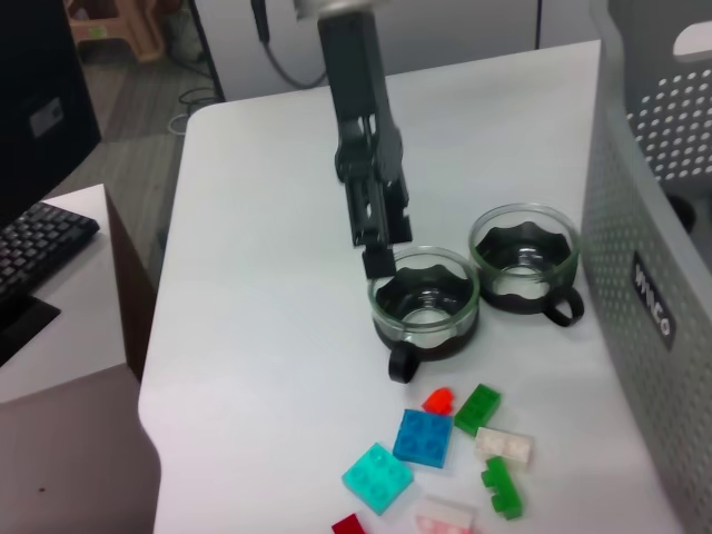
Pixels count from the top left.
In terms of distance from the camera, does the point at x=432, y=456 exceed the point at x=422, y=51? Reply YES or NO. NO
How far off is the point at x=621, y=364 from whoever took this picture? Around 418 mm
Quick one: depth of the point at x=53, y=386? Around 753 mm
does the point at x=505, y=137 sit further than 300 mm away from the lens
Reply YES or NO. YES
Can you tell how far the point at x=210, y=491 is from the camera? Around 420 mm
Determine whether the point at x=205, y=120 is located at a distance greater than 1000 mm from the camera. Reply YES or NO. NO
